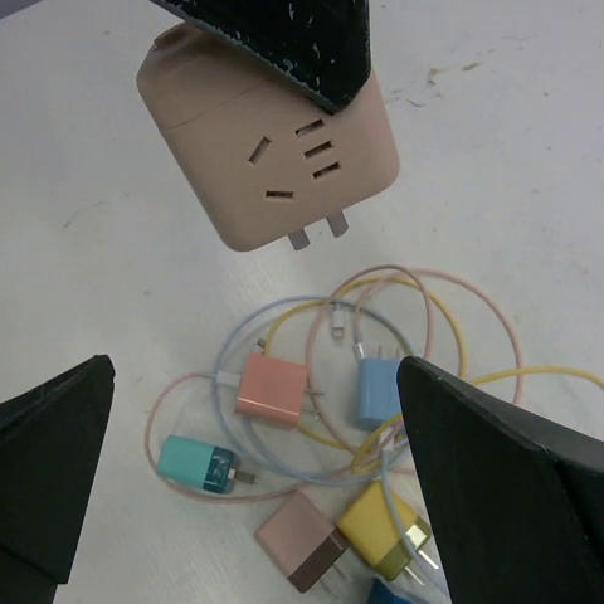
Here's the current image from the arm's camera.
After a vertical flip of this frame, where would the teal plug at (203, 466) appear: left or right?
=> left
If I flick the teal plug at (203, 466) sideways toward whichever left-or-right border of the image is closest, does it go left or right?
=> left
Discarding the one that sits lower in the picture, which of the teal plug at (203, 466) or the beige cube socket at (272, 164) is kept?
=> the beige cube socket
